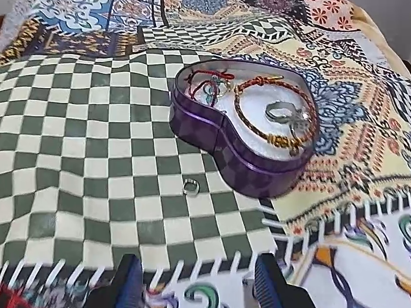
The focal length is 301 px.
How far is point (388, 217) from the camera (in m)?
0.149
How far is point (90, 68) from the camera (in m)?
0.208
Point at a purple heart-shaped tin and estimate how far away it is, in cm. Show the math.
Pixel: (199, 123)
Endpoints: (169, 121), (320, 136)
Span in the image = √((320 − 169)² + (136 − 121)²) = 152 px
Actual span ≈ 9.9 cm
Distance = focal length × actual span ÷ span in the image = 301 × 9.9 ÷ 152 = 19.6 cm
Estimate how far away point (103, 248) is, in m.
0.143
